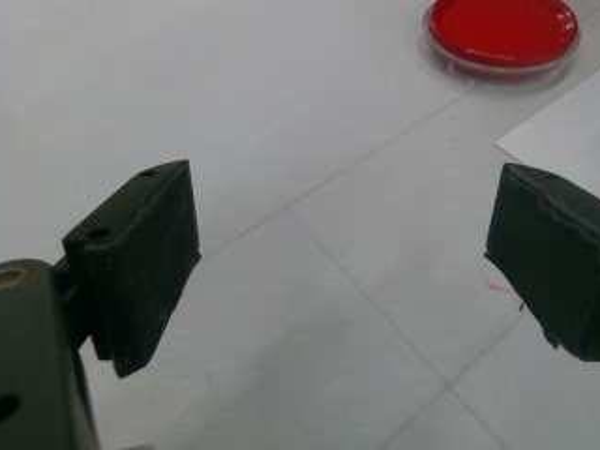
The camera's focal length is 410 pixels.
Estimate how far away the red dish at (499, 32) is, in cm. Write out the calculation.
Real size ≈ 7.3 cm
Opposite edges: (430, 39), (578, 39)
Size in the image = 578 - 430 = 148 px
Distance from the camera = focal length · real size / size in the image = 410 · 7.3 / 148 = 20.2 cm
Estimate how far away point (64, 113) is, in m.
0.21
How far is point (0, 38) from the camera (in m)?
0.26
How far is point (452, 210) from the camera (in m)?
0.17
